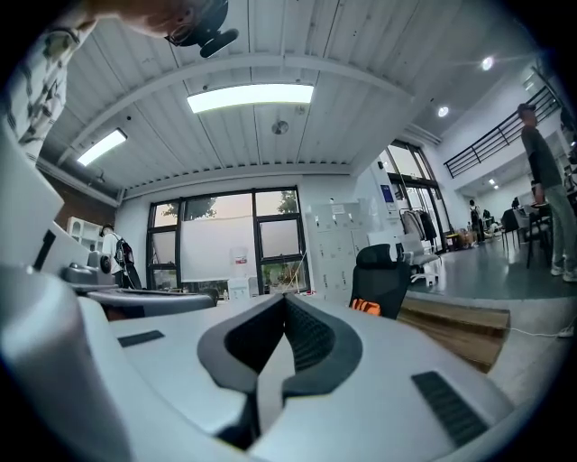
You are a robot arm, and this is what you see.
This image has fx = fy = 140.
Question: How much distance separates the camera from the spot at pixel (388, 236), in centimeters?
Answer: 208 cm.

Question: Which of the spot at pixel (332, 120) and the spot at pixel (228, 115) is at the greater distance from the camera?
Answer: The spot at pixel (332, 120).

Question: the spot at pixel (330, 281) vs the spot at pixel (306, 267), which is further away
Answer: The spot at pixel (306, 267).

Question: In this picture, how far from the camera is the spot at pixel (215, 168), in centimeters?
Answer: 242 cm.

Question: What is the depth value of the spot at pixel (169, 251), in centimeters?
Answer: 243 cm.

